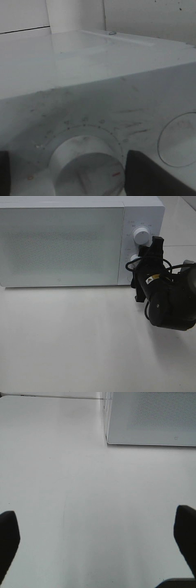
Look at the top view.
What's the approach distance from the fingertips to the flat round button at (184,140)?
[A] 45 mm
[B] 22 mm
[B] 22 mm
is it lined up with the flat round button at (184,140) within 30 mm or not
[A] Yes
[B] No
[B] No
